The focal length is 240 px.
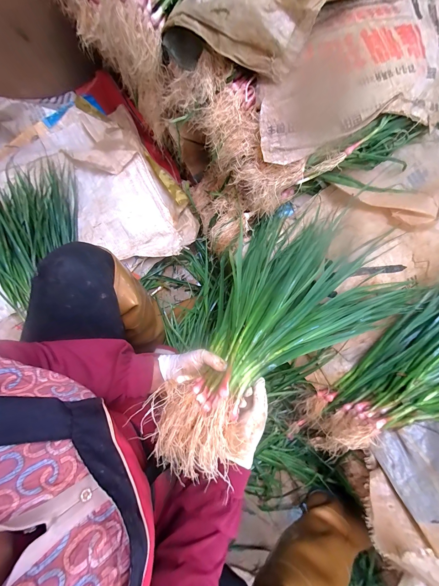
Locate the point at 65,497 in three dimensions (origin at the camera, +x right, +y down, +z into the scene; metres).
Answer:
(-0.126, 0.167, 0.196)

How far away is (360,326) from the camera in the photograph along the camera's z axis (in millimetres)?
502

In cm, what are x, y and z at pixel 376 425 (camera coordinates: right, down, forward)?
(31.4, 26.5, 47.8)

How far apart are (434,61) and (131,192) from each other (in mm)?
795

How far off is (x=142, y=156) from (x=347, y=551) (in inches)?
45.53

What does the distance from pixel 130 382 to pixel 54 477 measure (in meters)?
0.188

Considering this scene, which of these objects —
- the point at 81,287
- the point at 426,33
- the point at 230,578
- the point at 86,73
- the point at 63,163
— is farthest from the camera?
the point at 86,73

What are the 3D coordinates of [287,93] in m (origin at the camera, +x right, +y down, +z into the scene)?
(0.131, -0.382, 0.457)

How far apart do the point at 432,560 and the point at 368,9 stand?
38.17 inches

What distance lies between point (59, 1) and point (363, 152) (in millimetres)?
789

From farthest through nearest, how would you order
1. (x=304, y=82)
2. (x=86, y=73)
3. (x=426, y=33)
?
(x=86, y=73), (x=426, y=33), (x=304, y=82)

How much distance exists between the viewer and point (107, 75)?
0.834 metres

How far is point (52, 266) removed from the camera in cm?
34.1

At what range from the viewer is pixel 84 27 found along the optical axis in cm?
56.9

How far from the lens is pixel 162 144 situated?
761mm

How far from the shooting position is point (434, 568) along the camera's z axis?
13.74 inches

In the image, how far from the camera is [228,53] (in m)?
0.434

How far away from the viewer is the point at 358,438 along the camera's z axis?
0.481 metres

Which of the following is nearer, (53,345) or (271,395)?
(53,345)

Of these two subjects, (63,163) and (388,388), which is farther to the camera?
(63,163)

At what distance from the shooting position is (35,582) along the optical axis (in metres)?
0.156

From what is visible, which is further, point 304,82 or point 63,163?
point 63,163

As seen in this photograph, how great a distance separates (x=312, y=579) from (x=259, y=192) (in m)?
0.728
